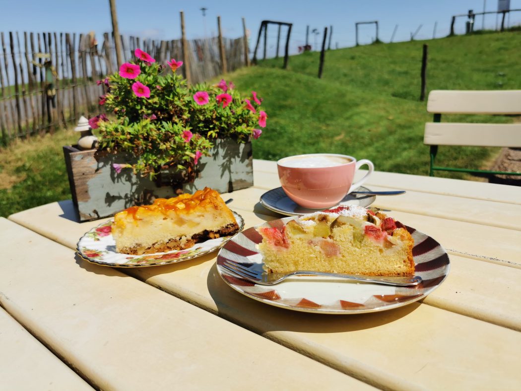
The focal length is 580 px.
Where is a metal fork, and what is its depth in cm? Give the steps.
Pixel: (284, 276)
Edge pixels: (220, 265), (420, 282)
Size in pixels = √((420 − 220)² + (282 − 265)²) = 201 px
Physical size ≈ 16.7 cm
Depth = focal length × physical size ÷ size in pixels = 580 × 16.7 ÷ 201 = 48.2 cm
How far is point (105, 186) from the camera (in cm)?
69.0
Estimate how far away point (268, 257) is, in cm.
49.6
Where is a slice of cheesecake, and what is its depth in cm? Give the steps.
Pixel: (172, 223)
Edge pixels: (113, 235), (230, 212)
Size in pixels = √((230 − 113)² + (235 − 212)²) = 119 px
Physical size ≈ 11.7 cm
Depth = focal length × physical size ÷ size in pixels = 580 × 11.7 ÷ 119 = 57.0 cm
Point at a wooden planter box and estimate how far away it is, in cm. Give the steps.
Pixel: (143, 190)
Edge pixels: (71, 187), (252, 166)
Size in pixels = √((252 − 71)² + (187 − 166)²) = 182 px
Physical size ≈ 22.4 cm
Depth = focal length × physical size ÷ size in pixels = 580 × 22.4 ÷ 182 = 71.4 cm
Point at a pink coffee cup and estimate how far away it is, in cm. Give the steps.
Pixel: (320, 178)
Edge pixels: (281, 181), (373, 170)
Size in pixels = √((373 − 281)² + (181 − 170)²) = 93 px
Physical size ≈ 10.6 cm
Depth = focal length × physical size ÷ size in pixels = 580 × 10.6 ÷ 93 = 66.1 cm
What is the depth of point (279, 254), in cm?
49.4
